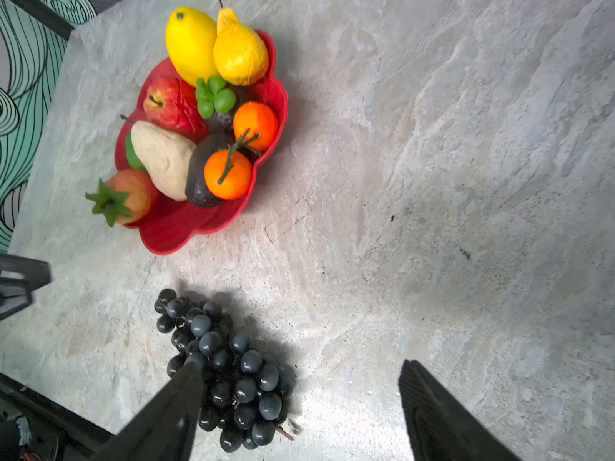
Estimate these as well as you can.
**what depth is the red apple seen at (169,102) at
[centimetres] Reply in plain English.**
Relative to the camera, the red apple seen at (169,102) sits at a depth of 28.3 centimetres.

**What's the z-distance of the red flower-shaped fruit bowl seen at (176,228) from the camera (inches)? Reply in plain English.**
The depth of the red flower-shaped fruit bowl seen at (176,228) is 11.6 inches.

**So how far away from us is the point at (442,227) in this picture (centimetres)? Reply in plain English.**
The point at (442,227) appears at a camera distance of 21.1 centimetres.

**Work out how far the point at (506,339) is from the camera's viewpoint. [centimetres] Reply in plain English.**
The camera is separated from the point at (506,339) by 18.2 centimetres.

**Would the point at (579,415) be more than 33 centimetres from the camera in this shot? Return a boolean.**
false

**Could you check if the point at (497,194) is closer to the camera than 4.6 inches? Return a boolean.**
false

